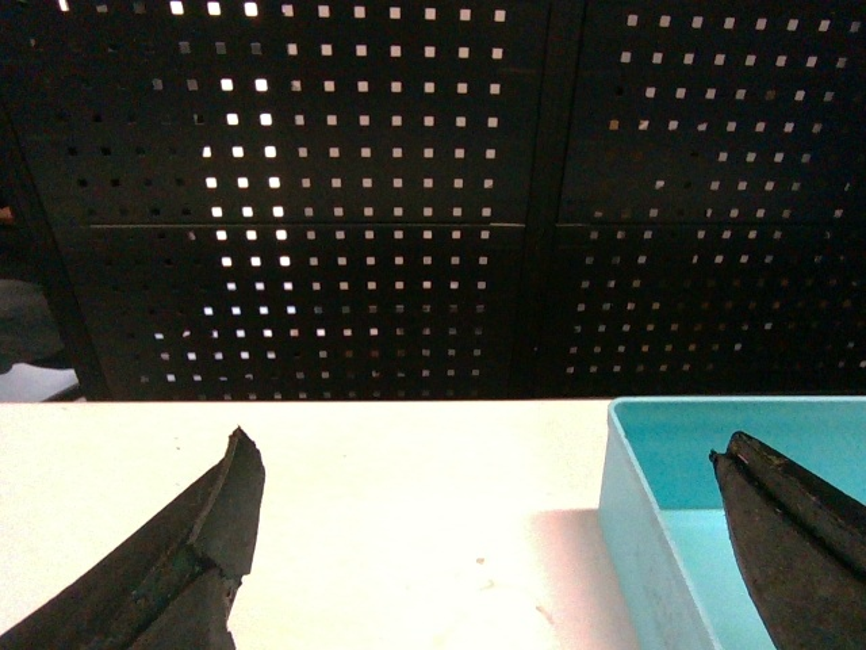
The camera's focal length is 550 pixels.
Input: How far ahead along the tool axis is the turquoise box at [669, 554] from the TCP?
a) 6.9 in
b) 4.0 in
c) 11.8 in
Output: b
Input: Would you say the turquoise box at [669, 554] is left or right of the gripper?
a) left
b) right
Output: b
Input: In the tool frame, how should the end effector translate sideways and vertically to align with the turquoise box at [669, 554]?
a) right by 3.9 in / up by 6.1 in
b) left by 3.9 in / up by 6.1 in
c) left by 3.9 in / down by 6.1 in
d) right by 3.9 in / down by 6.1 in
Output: d
